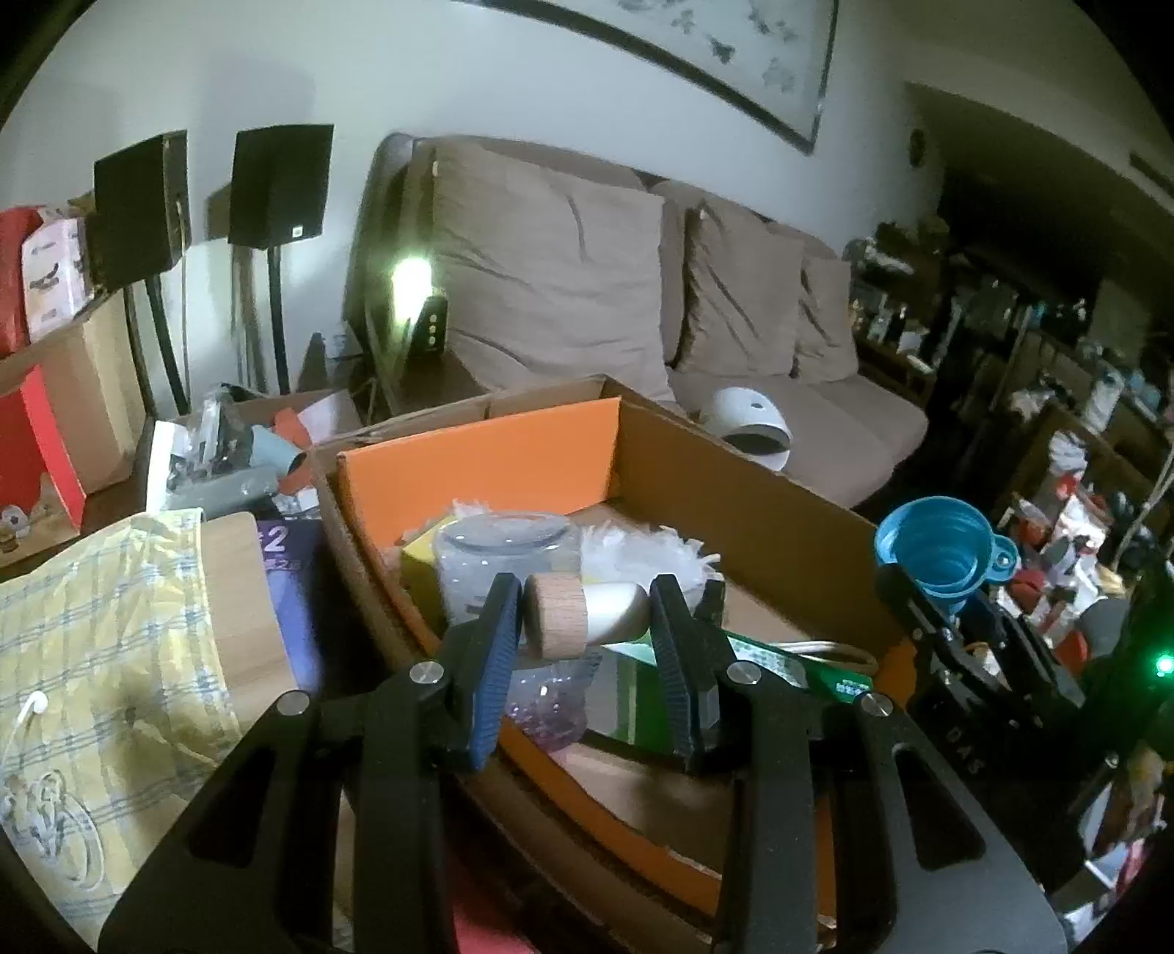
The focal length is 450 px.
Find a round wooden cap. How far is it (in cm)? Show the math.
Position in the image: (556, 604)
Edges: (555, 573), (555, 660)
Size in pixels = 660 - 573 = 87 px
Real size ≈ 2.2 cm
Depth = focal length × real size / size in pixels = 450 × 2.2 / 87 = 11.4 cm
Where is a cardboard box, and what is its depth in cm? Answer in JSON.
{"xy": [625, 836], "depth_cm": 8.7}
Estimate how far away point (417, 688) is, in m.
0.070
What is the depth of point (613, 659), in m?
0.166
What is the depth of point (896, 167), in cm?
183.3
